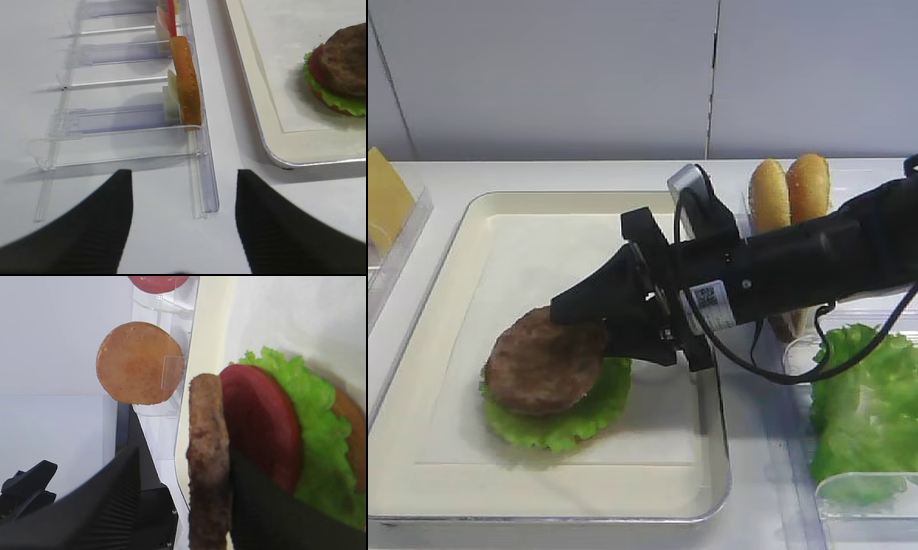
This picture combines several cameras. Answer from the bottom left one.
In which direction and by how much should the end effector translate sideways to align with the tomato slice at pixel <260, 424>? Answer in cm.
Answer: 3.8 right
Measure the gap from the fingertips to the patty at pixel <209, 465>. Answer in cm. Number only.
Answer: 2.4
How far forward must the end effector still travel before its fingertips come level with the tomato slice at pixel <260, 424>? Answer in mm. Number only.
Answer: 21
